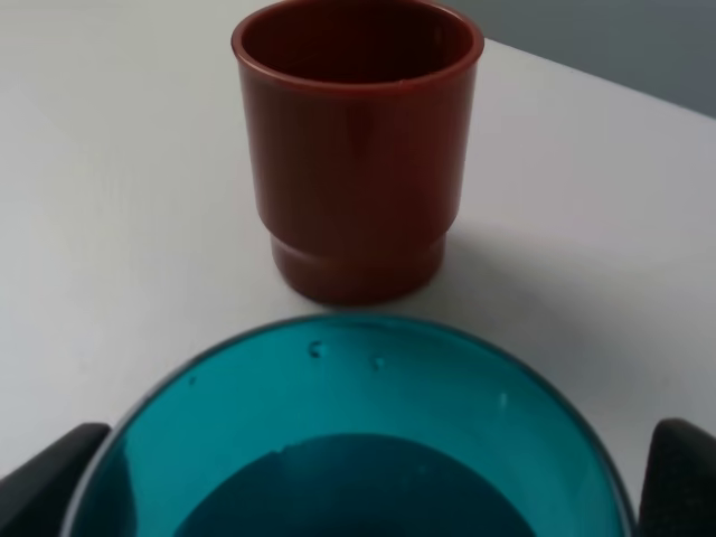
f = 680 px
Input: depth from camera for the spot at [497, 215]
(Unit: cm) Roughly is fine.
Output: 28cm.
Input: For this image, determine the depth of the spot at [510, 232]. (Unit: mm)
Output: 276mm.
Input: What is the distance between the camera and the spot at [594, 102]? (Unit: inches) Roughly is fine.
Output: 14in.
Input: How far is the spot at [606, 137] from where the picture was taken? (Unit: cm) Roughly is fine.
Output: 33cm.
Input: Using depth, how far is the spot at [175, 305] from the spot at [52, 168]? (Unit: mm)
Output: 117mm.
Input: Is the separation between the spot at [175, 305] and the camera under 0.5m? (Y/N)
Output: Y.
